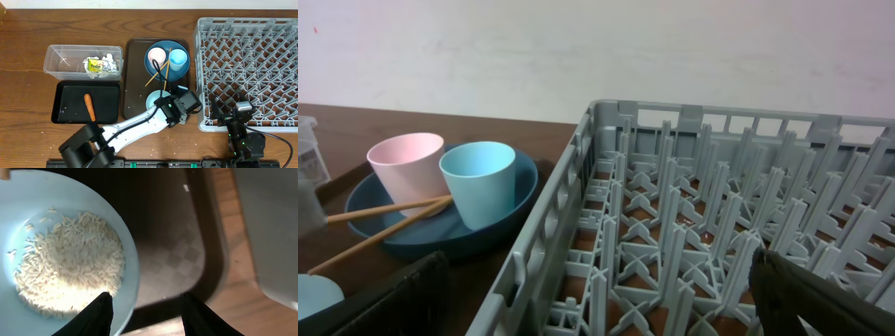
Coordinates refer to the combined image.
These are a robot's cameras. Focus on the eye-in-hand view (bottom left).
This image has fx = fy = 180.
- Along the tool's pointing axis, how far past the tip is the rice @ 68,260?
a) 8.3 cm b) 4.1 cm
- b
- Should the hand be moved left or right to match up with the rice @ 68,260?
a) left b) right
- a
